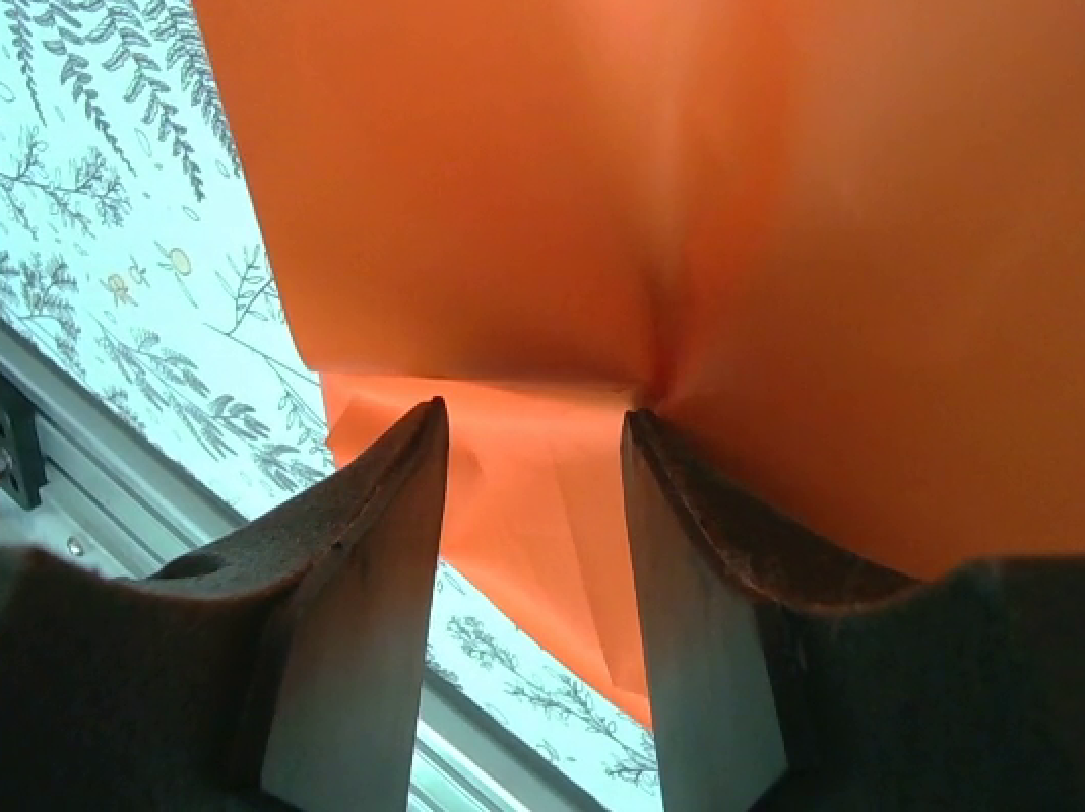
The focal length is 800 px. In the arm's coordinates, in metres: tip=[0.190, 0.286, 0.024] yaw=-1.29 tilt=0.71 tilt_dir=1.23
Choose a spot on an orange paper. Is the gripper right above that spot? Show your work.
Orange paper: at (779, 141)
Where the gripper would land: (549, 411)
Error right in the image ≈ 0.036 m
Error up in the image ≈ 0.057 m
Image right, in the arm's axes = (cos(yaw), sin(yaw)) = (cos(-1.29), sin(-1.29)) = (0.277, -0.961)
Image up, in the arm's axes = (-sin(yaw), cos(yaw)) = (0.961, 0.277)
Move = error right · image right + error up · image up = 0.036 · (0.277, -0.961) + 0.057 · (0.961, 0.277) = (0.065, -0.019) m
Target = tip + move = (0.190, 0.286) + (0.065, -0.019) = (0.255, 0.267) m
Distance to move = √(0.065² + (-0.019)²) = 0.068 m
Lined up (within 0.02 m)? 0.068 ≥ 0.02, so no
